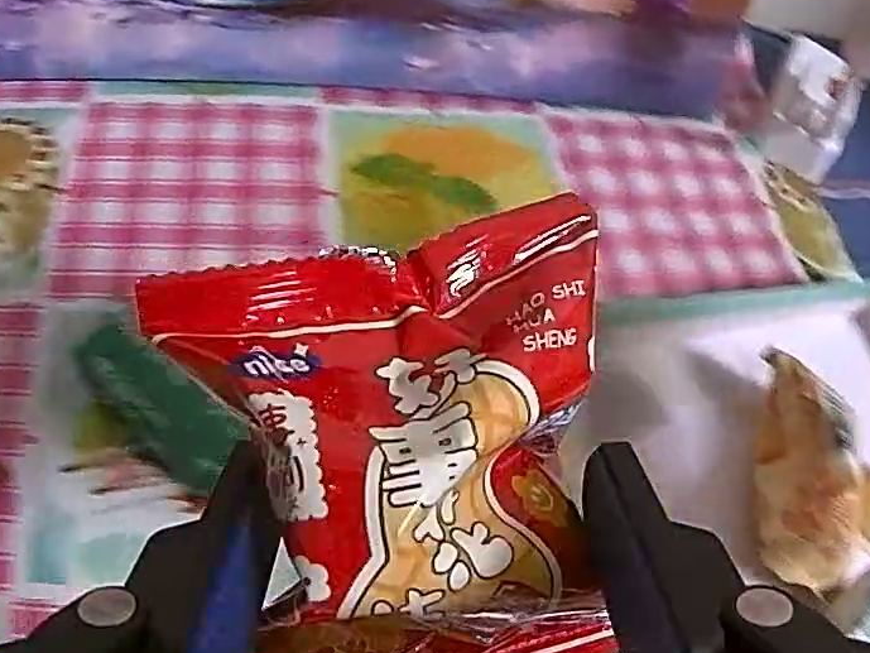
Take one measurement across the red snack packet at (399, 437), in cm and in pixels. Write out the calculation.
Physical span ≈ 5.3 cm
Edge pixels: (362, 251), (435, 614)
Apparent span = √((435 - 362)² + (614 - 251)²) = 370 px
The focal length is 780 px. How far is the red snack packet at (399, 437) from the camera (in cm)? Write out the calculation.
Depth = focal length × physical span / apparent span = 780 × 5.3 / 370 = 11.2 cm
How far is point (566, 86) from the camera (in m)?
0.418
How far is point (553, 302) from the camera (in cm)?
11.2
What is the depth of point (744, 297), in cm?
32.8
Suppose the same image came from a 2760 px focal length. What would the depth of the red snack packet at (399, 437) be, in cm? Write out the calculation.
Depth = focal length × physical span / apparent span = 2760 × 5.3 / 370 = 39.5 cm
